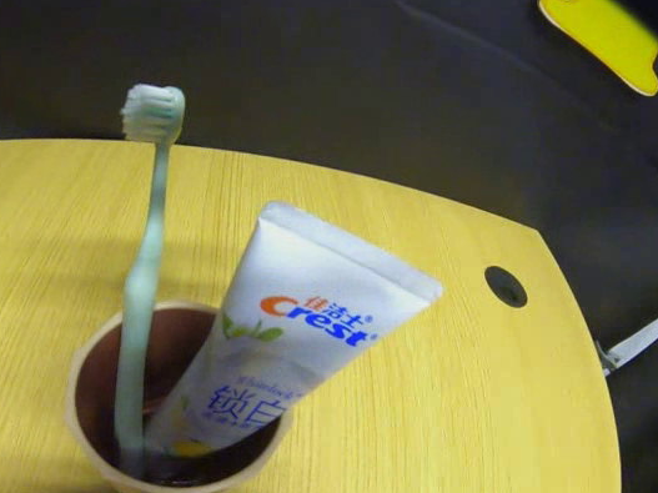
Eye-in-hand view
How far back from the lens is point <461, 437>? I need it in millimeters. 219 mm
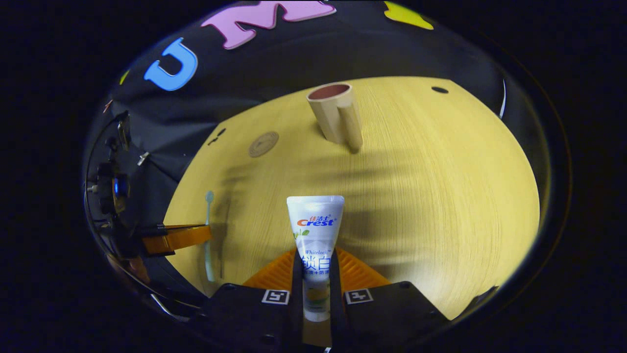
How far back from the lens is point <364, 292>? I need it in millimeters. 60 mm
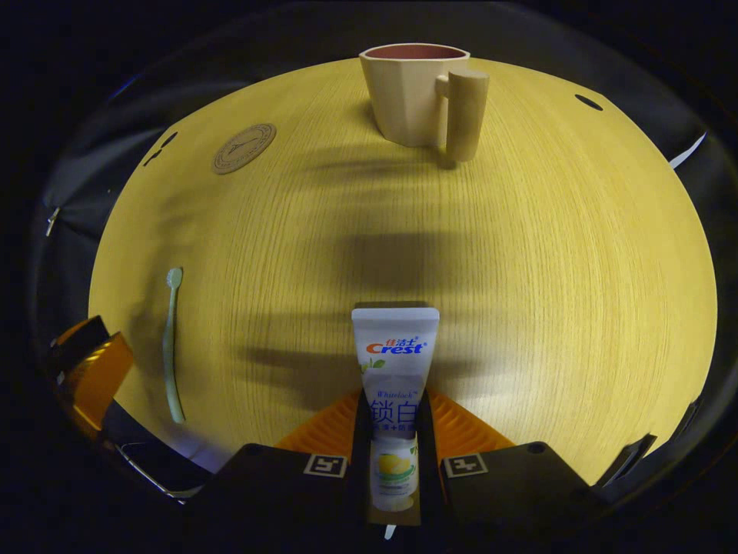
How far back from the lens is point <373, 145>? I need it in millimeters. 186 mm
